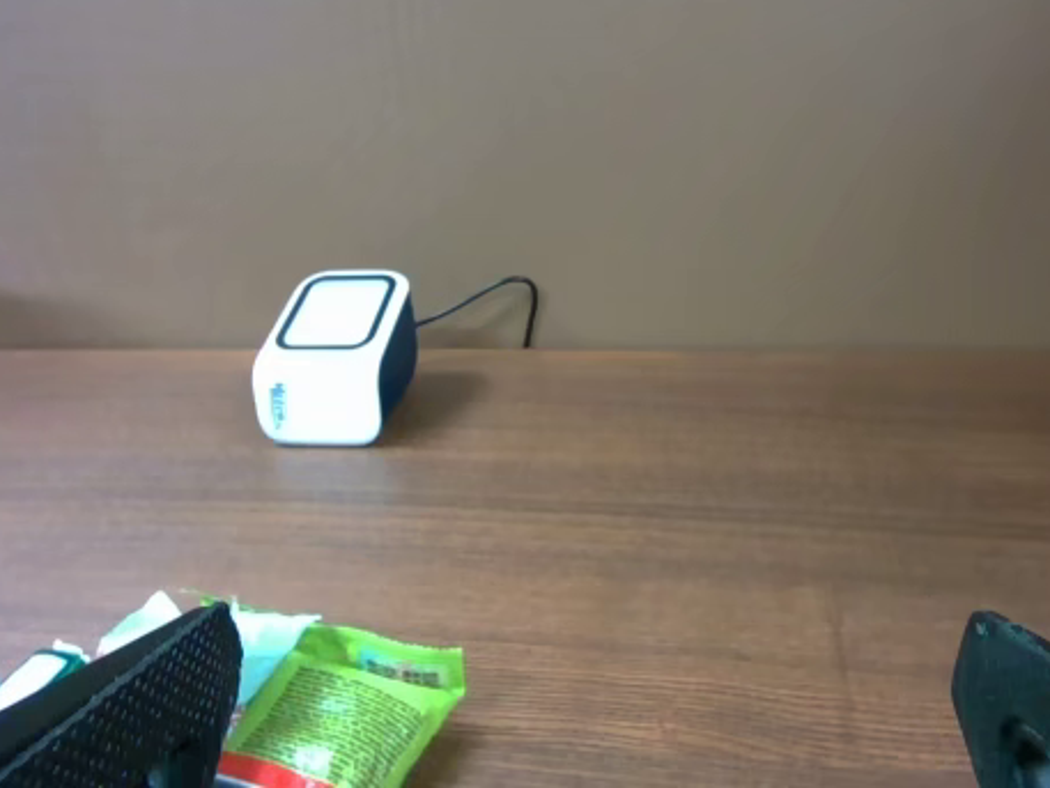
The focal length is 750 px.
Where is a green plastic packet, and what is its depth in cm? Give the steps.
Pixel: (352, 706)
Endpoints: (254, 700), (440, 727)
Apparent size = sqrt((440 - 254)^2 + (727 - 700)^2) = 188 px
Physical size ≈ 6.7 cm
Depth = focal length * physical size / apparent size = 750 * 6.7 / 188 = 26.7 cm
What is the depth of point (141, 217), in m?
0.636
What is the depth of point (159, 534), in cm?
42.7
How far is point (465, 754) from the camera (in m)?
0.289
